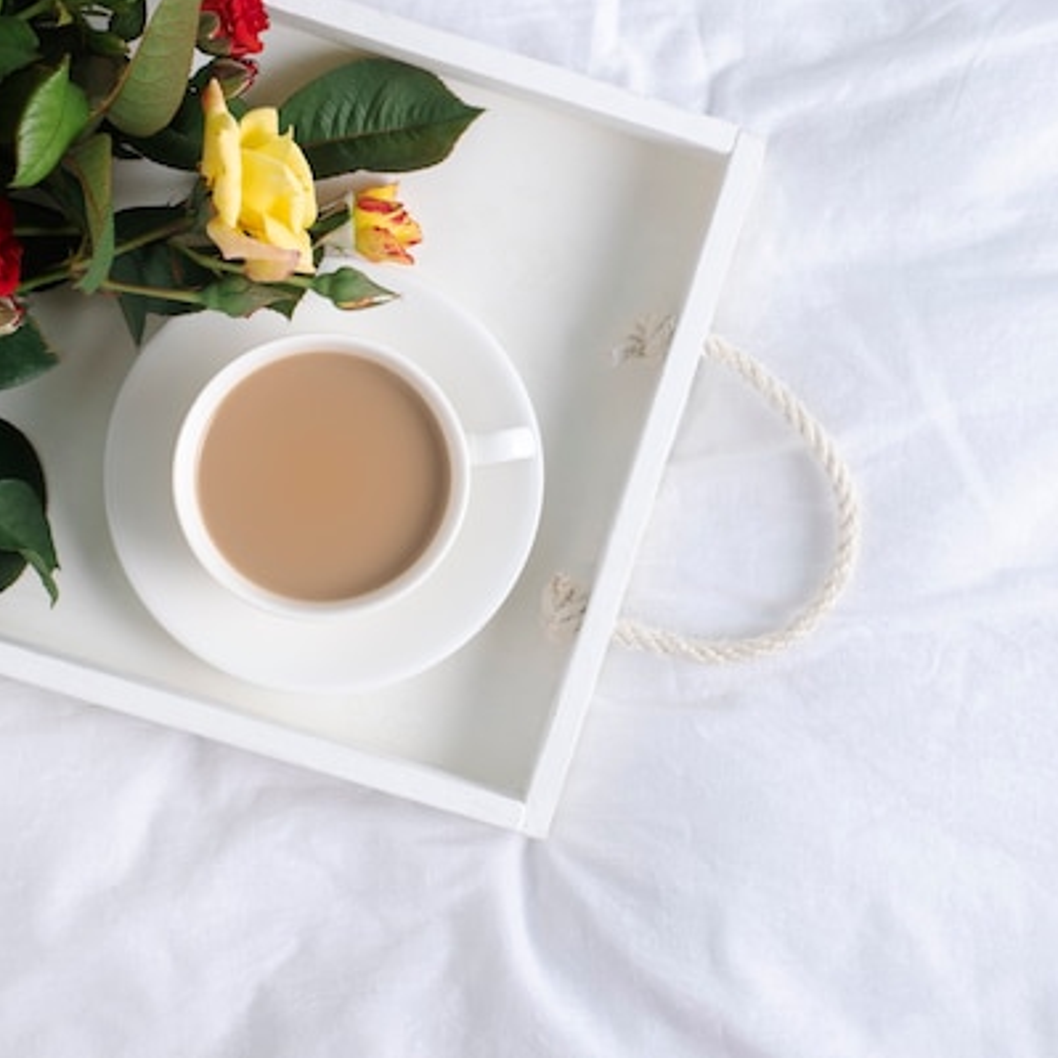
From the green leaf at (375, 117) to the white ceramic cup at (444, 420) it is ten centimetres.
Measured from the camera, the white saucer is eighty-eight centimetres away.
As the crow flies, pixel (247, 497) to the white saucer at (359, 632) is six centimetres.
